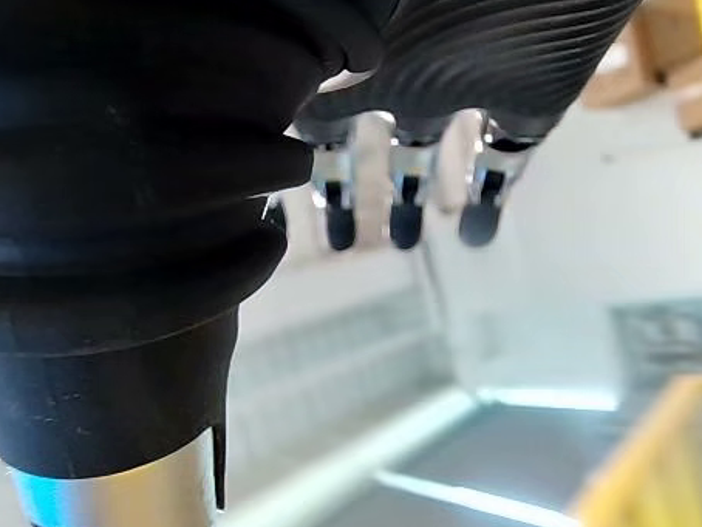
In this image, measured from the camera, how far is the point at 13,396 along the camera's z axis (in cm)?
6.2

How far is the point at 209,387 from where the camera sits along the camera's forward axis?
0.077 m

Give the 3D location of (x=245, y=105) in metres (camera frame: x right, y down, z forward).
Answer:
(-0.014, -0.020, 0.062)

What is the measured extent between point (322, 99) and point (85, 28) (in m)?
0.065

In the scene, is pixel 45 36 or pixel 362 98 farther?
pixel 362 98

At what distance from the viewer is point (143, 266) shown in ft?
0.199

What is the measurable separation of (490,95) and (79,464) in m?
0.098

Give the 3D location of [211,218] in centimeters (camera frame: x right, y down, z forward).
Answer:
(-2.0, -0.6, 6.6)

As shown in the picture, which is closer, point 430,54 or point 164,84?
point 164,84

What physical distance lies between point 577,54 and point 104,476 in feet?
0.345

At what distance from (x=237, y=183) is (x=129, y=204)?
0.047 feet

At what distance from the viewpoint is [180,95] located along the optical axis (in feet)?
0.185

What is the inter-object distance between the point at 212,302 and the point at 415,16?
0.053m

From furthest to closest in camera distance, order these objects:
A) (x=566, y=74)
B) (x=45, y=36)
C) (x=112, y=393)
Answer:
(x=566, y=74)
(x=112, y=393)
(x=45, y=36)

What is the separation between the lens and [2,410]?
0.208ft

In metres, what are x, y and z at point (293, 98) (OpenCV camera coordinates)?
(-0.008, -0.023, 0.066)

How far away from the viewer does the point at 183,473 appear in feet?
0.257

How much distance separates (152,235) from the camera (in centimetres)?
6.1

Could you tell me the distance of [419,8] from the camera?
7.3 cm

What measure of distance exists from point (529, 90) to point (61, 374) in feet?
0.312

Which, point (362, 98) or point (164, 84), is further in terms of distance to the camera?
point (362, 98)

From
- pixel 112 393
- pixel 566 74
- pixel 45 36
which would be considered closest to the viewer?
pixel 45 36

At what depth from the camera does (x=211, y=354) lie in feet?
0.242
